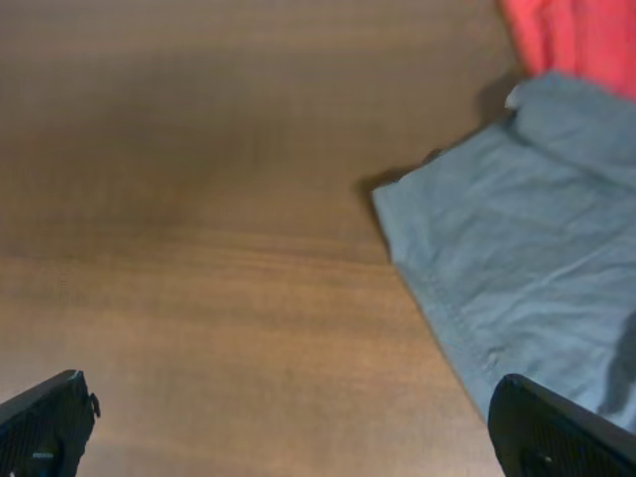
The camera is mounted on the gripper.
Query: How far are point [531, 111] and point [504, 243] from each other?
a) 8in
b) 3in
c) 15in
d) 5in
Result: d
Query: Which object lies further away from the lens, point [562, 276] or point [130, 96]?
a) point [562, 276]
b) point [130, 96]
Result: b
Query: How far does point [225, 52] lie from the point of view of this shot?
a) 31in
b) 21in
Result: b
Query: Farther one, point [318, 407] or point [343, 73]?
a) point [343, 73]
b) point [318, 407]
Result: a
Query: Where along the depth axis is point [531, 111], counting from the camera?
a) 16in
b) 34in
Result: a
